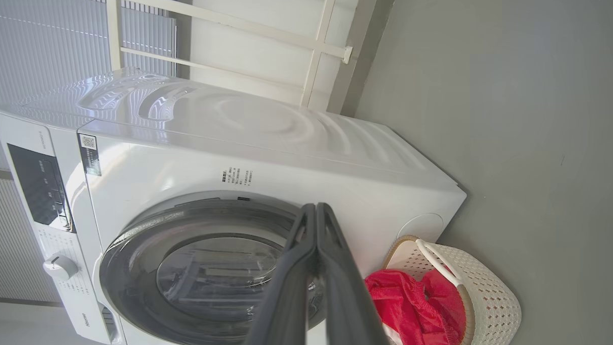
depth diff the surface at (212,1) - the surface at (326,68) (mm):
-245
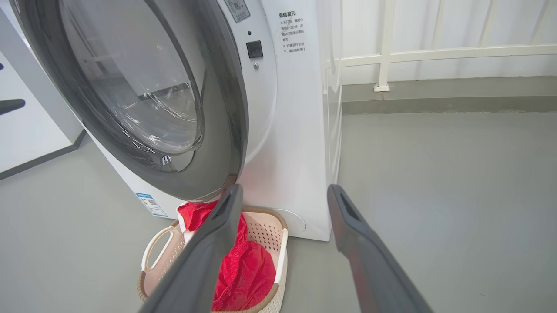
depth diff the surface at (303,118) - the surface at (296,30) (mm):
67
